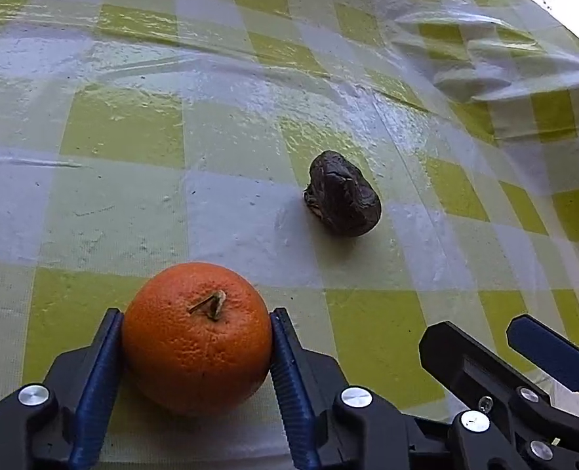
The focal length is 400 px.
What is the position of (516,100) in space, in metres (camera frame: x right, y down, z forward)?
(0.263, -0.143, 0.387)

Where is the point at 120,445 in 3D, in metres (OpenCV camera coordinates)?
(-0.047, 0.064, 0.101)

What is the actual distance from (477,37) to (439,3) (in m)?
0.071

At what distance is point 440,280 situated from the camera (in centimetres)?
21.1

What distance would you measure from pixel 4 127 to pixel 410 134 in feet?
0.882

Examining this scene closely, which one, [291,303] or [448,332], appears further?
[291,303]

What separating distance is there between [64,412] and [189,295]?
0.045 metres

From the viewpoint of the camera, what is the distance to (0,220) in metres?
0.120

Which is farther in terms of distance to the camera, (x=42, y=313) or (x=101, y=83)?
(x=101, y=83)

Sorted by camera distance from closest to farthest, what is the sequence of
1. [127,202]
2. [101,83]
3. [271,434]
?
[271,434]
[127,202]
[101,83]

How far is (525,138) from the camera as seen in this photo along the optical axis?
1.268ft

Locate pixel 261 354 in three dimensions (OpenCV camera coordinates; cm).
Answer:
(-0.7, 3.2, 10.4)

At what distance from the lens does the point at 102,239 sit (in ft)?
0.449

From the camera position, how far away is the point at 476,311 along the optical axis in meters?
0.211

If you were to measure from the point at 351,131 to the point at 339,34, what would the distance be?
0.170 meters

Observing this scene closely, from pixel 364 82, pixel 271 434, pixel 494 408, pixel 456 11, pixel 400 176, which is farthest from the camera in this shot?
pixel 456 11

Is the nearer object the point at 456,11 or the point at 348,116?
the point at 348,116

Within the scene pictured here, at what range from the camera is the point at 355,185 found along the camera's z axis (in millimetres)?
178

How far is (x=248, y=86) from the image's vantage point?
237 millimetres

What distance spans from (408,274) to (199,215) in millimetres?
109

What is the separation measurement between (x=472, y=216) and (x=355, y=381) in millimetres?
171

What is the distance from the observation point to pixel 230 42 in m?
0.265

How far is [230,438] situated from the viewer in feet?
0.388
